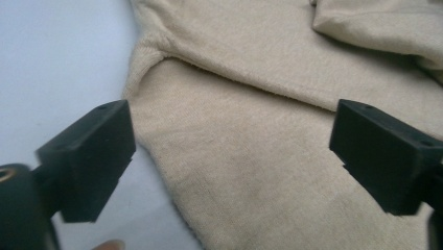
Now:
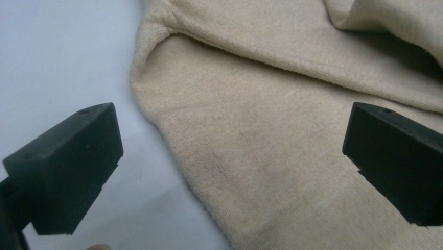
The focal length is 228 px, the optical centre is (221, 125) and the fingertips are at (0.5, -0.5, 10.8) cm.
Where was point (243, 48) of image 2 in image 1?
[235, 72]
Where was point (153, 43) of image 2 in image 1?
[146, 67]
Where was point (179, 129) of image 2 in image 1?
[170, 154]
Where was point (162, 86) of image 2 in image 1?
[154, 109]
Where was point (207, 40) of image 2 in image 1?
[200, 64]
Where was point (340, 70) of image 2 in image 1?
[328, 95]
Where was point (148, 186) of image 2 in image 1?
[138, 213]
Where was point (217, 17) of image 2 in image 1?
[210, 41]
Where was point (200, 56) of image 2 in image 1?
[192, 79]
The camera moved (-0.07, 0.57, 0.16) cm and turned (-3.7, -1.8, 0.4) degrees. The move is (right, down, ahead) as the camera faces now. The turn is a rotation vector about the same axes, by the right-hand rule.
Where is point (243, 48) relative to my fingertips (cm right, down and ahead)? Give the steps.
Match in image 1: (235, 72)
Lens distortion: small
Corrected for the turn = (235, 72) rotated by (3.7, 1.8, -0.4) degrees = (242, 56)
Shift in y = 56 - 48 = 8 px, too small to triangulate
Depth by eye: about 15.9 cm
Right of the camera = (x - centre x) * depth / focal length = (243 - 221) * 15.9 / 228 = 1.5 cm
Down from the camera = (y - centre y) * depth / focal length = (48 - 125) * 15.9 / 228 = -5.4 cm
From the fingertips = (right, down, depth) - fingertips = (1.5, -5.4, 15.9) - (0.5, -0.5, 10.8) = (1.0, -4.9, 5.1) cm
Between the fingers? no
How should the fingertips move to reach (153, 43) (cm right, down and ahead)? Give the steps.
Match in image 1: (146, 67)
Lens distortion: small
Corrected for the turn = (146, 67) rotated by (3.7, 1.8, -0.4) degrees = (152, 52)
Shift in y = 52 - 43 = 9 px, too small to triangulate
Depth by eye: about 14.7 cm
Right of the camera = (x - centre x) * depth / focal length = (153 - 221) * 14.7 / 228 = -4.4 cm
Down from the camera = (y - centre y) * depth / focal length = (43 - 125) * 14.7 / 228 = -5.3 cm
From the fingertips = (right, down, depth) - fingertips = (-4.4, -5.3, 14.7) - (0.5, -0.5, 10.8) = (-4.9, -4.8, 3.9) cm
Between the fingers? no
